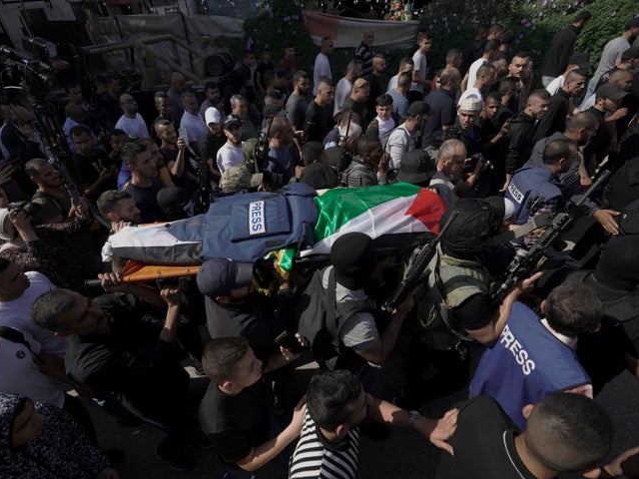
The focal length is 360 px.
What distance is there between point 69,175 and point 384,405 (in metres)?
3.61

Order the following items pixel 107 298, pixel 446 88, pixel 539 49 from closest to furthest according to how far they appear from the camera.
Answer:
pixel 107 298 < pixel 446 88 < pixel 539 49

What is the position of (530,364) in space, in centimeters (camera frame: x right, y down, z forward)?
(112, 67, 196)

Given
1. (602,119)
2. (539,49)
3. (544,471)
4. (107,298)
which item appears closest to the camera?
(544,471)

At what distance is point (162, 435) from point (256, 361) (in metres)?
1.71

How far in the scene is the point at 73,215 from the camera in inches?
142

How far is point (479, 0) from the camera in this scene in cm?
1133

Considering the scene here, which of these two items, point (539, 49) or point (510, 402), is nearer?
point (510, 402)

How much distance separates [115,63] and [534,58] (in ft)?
41.5

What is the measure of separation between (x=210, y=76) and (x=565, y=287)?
929 centimetres

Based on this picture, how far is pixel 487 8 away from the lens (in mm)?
11403

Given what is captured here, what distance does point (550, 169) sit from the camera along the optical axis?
350 cm

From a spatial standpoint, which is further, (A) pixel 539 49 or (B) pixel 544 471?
(A) pixel 539 49

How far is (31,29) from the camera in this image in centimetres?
1111

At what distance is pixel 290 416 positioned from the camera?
10.3 ft

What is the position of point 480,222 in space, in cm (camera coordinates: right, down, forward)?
(99, -11, 226)

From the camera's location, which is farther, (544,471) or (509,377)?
(509,377)

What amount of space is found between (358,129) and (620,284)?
3449 millimetres

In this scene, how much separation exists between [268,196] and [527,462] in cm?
238

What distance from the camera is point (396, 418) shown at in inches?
82.9

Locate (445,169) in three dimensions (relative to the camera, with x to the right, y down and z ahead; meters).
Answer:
(1.30, -0.73, 3.79)

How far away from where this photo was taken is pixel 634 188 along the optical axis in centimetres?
355

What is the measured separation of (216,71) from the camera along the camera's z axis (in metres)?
8.56
